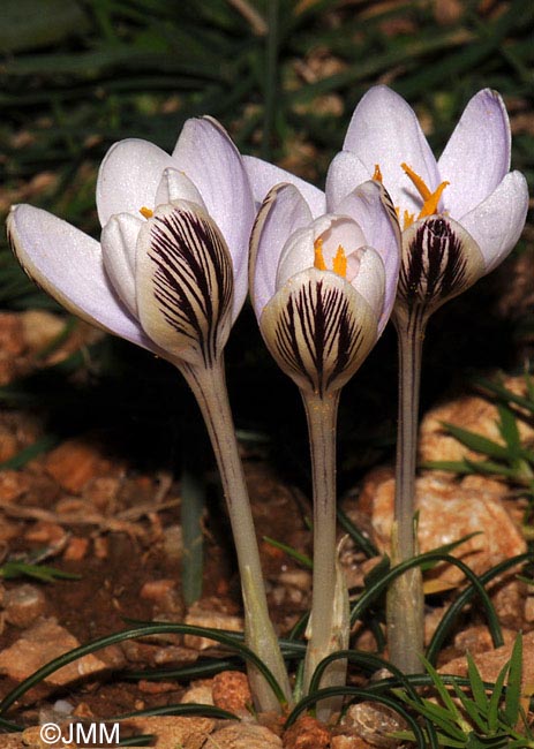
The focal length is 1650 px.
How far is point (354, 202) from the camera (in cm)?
18.2
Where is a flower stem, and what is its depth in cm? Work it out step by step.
Pixel: (404, 504)
Edge pixels: (404, 670), (414, 314)
Apparent size = √((414 - 404)² + (670 - 314)²) = 356 px
True size ≈ 4.4 cm
Distance = focal length · true size / apparent size = 1650 · 4.4 / 356 = 20.4 cm
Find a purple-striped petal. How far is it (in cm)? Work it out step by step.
Pixel: (185, 284)
Edge pixels: (174, 205), (195, 363)
Apparent size = √((195 - 174)² + (363 - 205)²) = 159 px
True size ≈ 1.7 cm
Distance = focal length · true size / apparent size = 1650 · 1.7 / 159 = 17.6 cm
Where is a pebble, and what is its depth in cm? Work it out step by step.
Pixel: (448, 520)
Edge pixels: (361, 492), (526, 546)
Apparent size = √((526 - 361)² + (546 - 492)²) = 174 px
True size ≈ 2.5 cm
Distance = focal length · true size / apparent size = 1650 · 2.5 / 174 = 23.7 cm
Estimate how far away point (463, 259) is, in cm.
18.7
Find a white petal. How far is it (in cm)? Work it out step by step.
Pixel: (219, 189)
Edge pixels: (198, 120), (240, 309)
Apparent size = √((240 - 198)² + (309 - 120)²) = 194 px
True size ≈ 2.2 cm
Distance = focal length · true size / apparent size = 1650 · 2.2 / 194 = 18.7 cm
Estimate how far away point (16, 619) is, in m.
0.232
